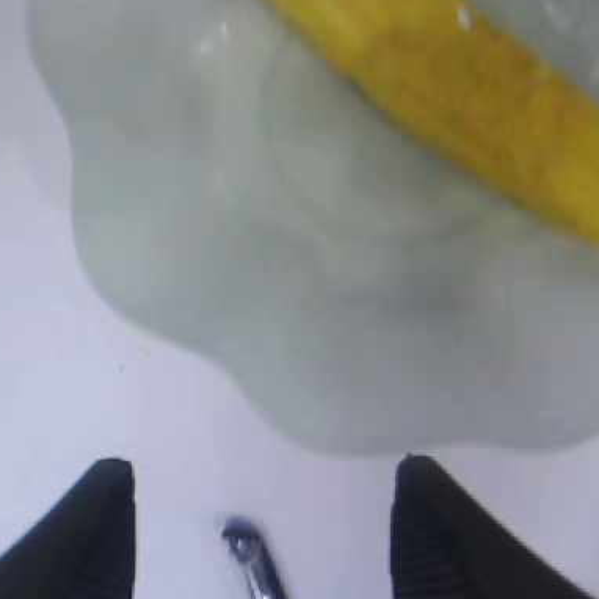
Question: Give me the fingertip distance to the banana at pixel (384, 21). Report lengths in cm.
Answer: Measured at the fingertips, my distance to the banana at pixel (384, 21) is 15.9 cm.

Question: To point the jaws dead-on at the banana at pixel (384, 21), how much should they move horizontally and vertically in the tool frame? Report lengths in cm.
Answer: In gripper coordinates, pointing the fingers straight at the banana at pixel (384, 21) calls for a shift of 3.5 cm right and 7.0 cm up.

